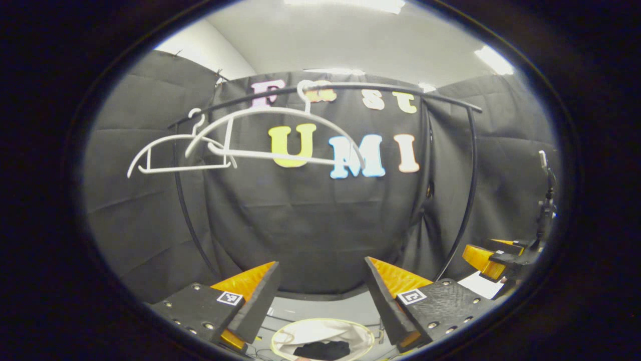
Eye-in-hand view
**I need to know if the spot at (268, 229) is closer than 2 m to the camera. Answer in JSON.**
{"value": true}

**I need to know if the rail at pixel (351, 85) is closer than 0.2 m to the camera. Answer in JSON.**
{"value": false}

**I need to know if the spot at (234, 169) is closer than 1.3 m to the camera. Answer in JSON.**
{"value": true}

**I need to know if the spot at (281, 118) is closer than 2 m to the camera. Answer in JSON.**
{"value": true}

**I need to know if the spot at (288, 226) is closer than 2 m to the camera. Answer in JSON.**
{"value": true}

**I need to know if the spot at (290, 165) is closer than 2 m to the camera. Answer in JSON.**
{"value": true}

